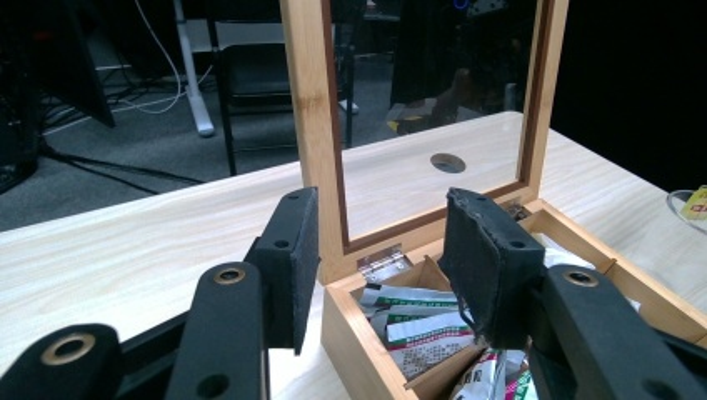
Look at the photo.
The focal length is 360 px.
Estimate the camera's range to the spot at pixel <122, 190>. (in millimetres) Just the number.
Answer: 1319
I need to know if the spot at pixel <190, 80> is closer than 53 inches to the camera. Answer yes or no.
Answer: no
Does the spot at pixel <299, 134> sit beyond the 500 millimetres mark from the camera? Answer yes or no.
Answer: no
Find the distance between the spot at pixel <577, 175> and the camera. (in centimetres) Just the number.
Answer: 51.3
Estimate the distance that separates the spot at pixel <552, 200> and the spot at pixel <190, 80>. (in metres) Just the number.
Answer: 1.759
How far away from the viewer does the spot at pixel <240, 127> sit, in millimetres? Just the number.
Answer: 1735
